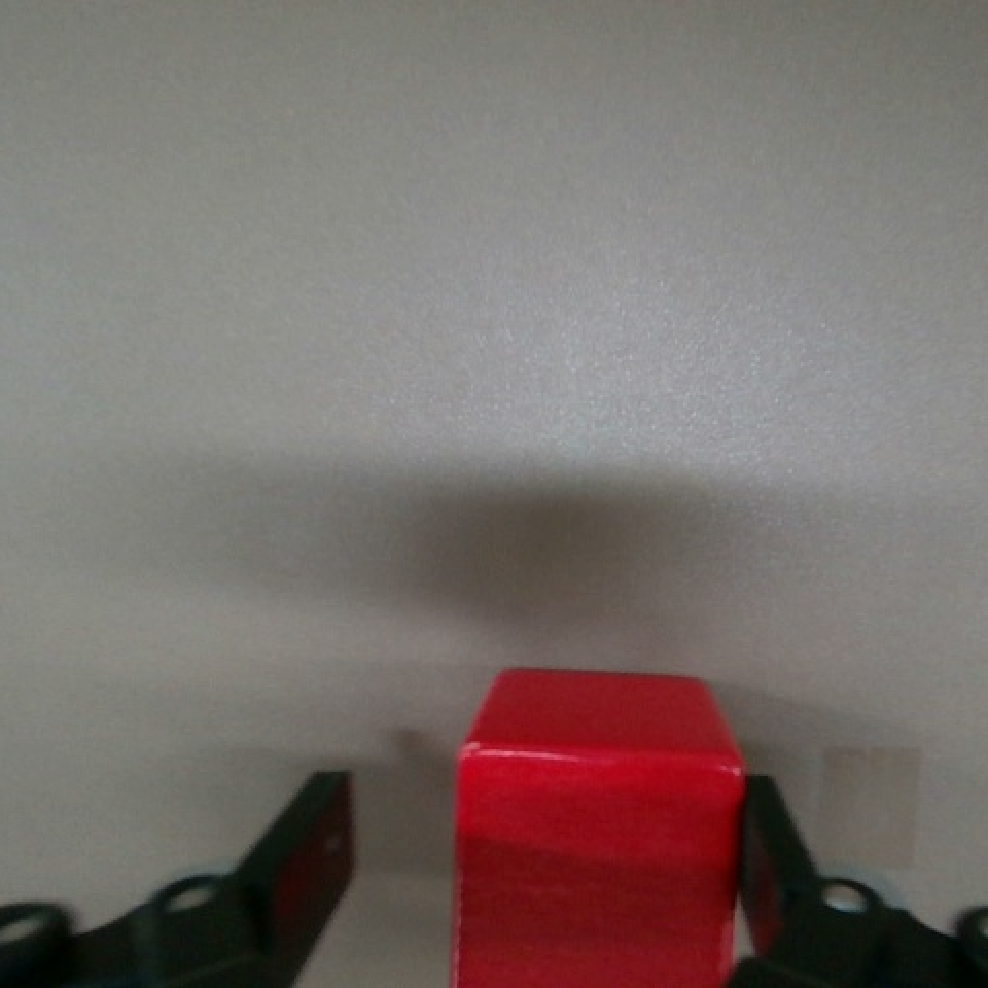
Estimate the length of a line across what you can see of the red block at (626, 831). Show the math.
Real size ≈ 4.9 cm
Endpoints: (458, 827), (738, 835)
Apparent size = √((738 − 458)² + (835 − 827)²) = 280 px
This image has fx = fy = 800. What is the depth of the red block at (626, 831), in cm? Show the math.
Depth = focal length × real size ÷ apparent size = 800 × 4.9 ÷ 280 = 14.0 cm
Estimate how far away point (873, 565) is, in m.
0.179
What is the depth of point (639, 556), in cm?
18.0
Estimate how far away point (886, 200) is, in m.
0.173
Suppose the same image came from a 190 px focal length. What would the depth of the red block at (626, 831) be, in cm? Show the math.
Depth = focal length × real size ÷ apparent size = 190 × 4.9 ÷ 280 = 3.3 cm
